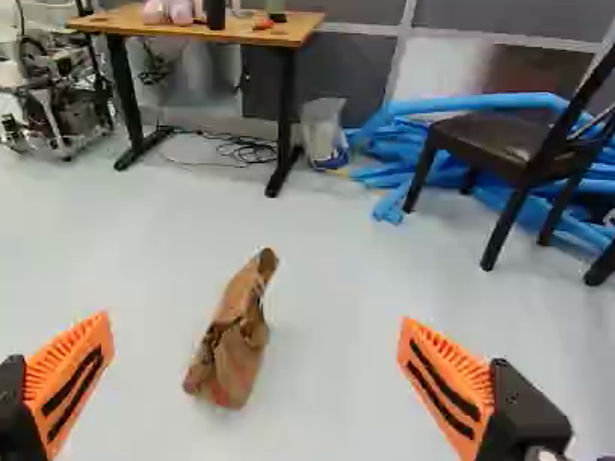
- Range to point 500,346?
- Roughly 1.262 metres from the viewpoint.
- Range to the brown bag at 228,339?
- Roughly 0.857 metres from the viewpoint.
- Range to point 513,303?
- Roughly 1.431 metres from the viewpoint.
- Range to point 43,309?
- Roughly 1.128 metres from the viewpoint.
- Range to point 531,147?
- Roughly 1.446 metres from the viewpoint.
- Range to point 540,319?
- Roughly 1.381 metres from the viewpoint.
